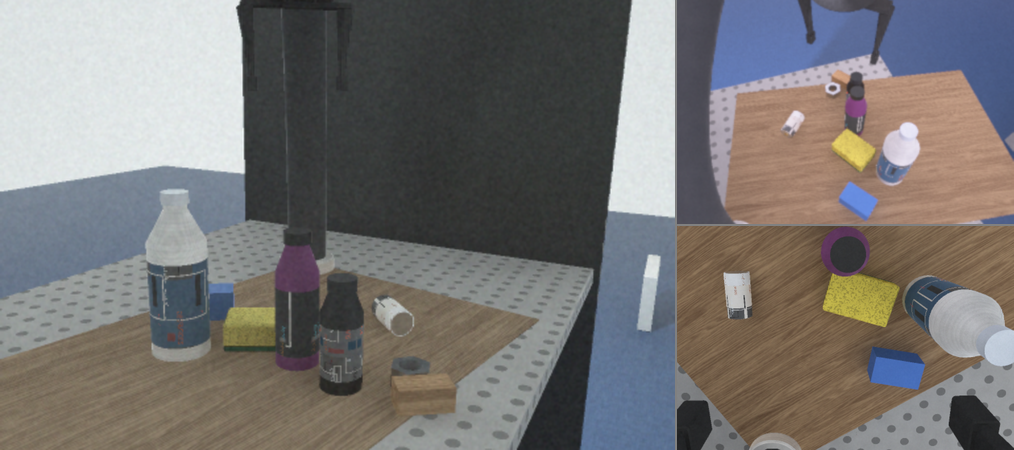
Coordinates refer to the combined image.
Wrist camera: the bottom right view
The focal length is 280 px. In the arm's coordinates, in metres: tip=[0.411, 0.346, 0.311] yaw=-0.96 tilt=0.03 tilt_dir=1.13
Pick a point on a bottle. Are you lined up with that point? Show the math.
Bottle: pixel (845, 251)
Where the gripper would land: (830, 290)
Gap right in the picture ~ 0.013 m
Gap up in the picture ~ 0.054 m
Picture right, in the arm's axes = (cos(yaw), sin(yaw)) = (cos(-0.96), sin(-0.96)) = (0.574, -0.819)
Picture up, in the arm's axes = (-sin(yaw), cos(yaw)) = (0.819, 0.574)
Move = gap right * picture right + gap up * picture up = 0.013 * (0.574, -0.819) + 0.054 * (0.819, 0.574) = (0.052, 0.020) m
New position = tip + move = (0.411, 0.346) + (0.052, 0.020) = (0.463, 0.366) m
Distance to move = sqrt(0.052**2 + 0.020**2) = 0.056 m
Lined up (within 0.02 m)? 0.056 >= 0.02, so no
